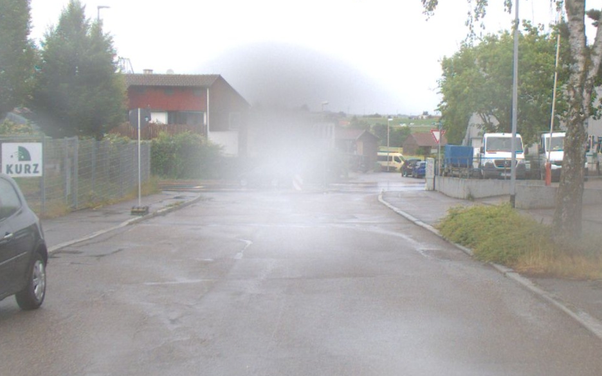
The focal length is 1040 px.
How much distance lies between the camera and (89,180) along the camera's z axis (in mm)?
34022

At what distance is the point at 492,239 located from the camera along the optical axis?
17.7 meters

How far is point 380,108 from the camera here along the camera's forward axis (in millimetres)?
56678

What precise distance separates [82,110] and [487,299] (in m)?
34.5

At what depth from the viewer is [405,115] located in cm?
5685

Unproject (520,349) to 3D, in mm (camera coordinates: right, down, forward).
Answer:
(1850, 1308, 8647)

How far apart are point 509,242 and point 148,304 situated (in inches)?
267

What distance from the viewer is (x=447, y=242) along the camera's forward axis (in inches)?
799

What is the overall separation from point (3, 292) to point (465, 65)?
4996 centimetres

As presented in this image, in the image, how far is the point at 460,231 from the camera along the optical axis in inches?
807

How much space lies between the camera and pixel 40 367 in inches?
324

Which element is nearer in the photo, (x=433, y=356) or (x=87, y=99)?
(x=433, y=356)

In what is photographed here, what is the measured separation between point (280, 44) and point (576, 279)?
50.2m

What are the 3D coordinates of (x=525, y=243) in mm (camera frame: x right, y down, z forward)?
(3435, 804, 15650)

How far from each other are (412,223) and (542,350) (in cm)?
1791

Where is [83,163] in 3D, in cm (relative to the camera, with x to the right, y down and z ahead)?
(-671, -73, 3323)

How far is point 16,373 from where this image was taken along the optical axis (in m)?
8.04

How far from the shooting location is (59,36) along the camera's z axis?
149 ft

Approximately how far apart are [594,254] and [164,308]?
6511 millimetres
